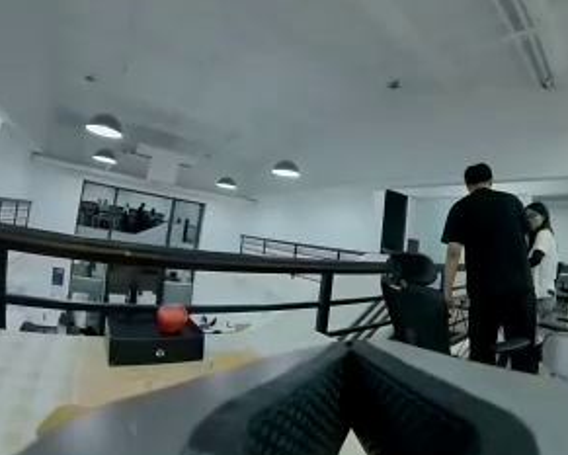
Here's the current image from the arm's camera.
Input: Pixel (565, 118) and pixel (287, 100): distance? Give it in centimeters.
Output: 416.3 cm
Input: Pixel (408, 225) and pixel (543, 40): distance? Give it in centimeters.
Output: 424.0 cm
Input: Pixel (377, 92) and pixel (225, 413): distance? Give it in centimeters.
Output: 473.6 cm
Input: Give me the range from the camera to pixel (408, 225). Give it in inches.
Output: 225.9 in
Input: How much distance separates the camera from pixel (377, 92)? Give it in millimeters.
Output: 4062 mm
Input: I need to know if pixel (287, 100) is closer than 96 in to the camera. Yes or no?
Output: No
